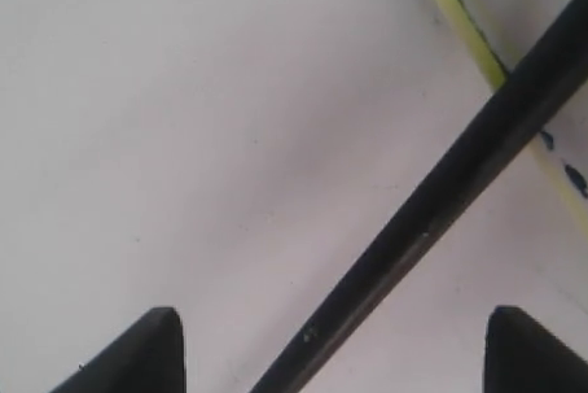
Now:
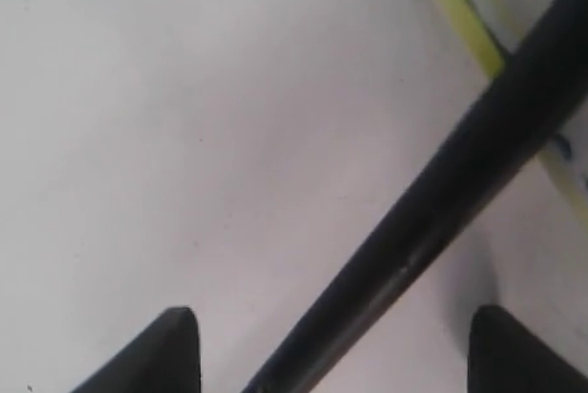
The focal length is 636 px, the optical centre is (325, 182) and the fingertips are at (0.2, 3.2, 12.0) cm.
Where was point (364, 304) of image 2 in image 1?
[394, 263]
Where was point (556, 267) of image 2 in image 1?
[541, 236]
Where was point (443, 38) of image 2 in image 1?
[457, 59]
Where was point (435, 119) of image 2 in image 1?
[449, 122]
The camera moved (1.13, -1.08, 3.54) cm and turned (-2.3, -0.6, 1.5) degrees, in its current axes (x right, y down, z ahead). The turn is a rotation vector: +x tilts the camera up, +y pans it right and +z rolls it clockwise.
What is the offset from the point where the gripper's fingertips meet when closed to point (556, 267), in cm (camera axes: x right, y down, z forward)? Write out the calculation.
In image 1: (541, 236)
Lens distortion: small
Without the rotation = (541, 236) rotated by (2.3, 0.6, -1.5) degrees = (549, 205)
Shift in y = 205 − 267 = -62 px
Pixels from centre = 205 − 182 = 23 px
Depth = (focal length × move down − pixels from centre × move ahead) ÷ shift = (636 × (-1.08) − 23 × 3.54) ÷ (-62) = (-686.88 − 81.42) ÷ (-62) = -768.3 ÷ (-62) = 12.4 cm
Right of the camera = (x − centre x) × depth ÷ focal length = (556 − 325) × 12.4 ÷ 636 = 4.5 cm
Down from the camera = (y − centre y) × depth ÷ focal length = (267 − 182) × 12.4 ÷ 636 = 1.7 cm
From the fingertips = (right, down, depth) − fingertips = (4.5, 1.7, 12.4) − (0.2, 3.2, 12.0) = (4.3, -1.5, 0.4) cm
Is that point where the fingertips would close? maybe
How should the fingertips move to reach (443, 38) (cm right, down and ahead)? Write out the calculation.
In image 1: (457, 59)
Lens distortion: small
Without the rotation = (457, 59) rotated by (2.3, 0.6, -1.5) degrees = (462, 28)
Shift in x = 462 − 443 = 19 px
Pixels from centre = 462 − 325 = 137 px
Depth = (focal length × move right − pixels from centre × move ahead) ÷ shift = (636 × 1.13 − 137 × 3.54) ÷ 19 = (718.68 − 484.98) ÷ 19 = 233.7 ÷ 19 = 12.3 cm
Right of the camera = (x − centre x) × depth ÷ focal length = (443 − 325) × 12.3 ÷ 636 = 2.3 cm
Down from the camera = (y − centre y) × depth ÷ focal length = (38 − 182) × 12.3 ÷ 636 = -2.8 cm
From the fingertips = (right, down, depth) − fingertips = (2.3, -2.8, 12.3) − (0.2, 3.2, 12.0) = (2.1, -6.0, 0.3) cm
Is that point where the fingertips would close? no
